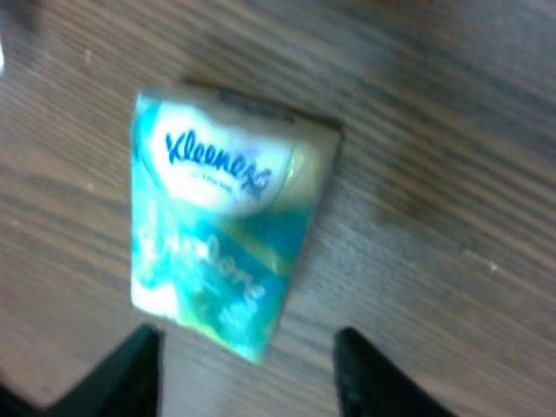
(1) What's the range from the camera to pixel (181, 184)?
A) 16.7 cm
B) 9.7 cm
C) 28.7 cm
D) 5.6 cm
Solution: B
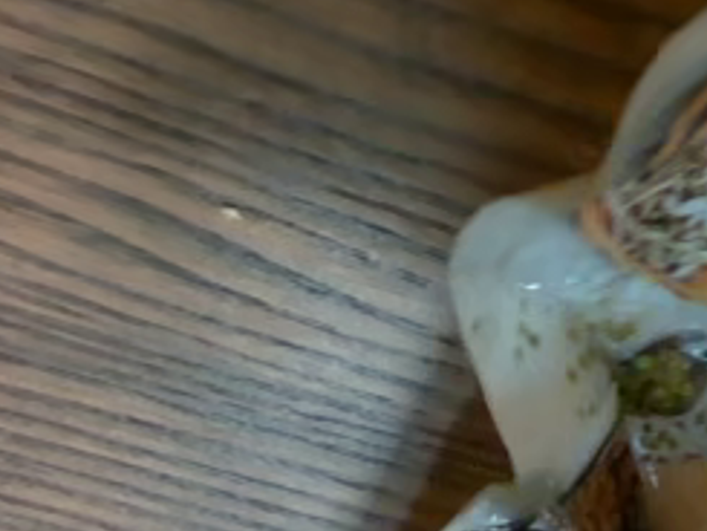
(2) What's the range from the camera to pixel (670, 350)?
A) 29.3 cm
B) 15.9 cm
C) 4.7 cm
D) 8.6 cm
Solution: D
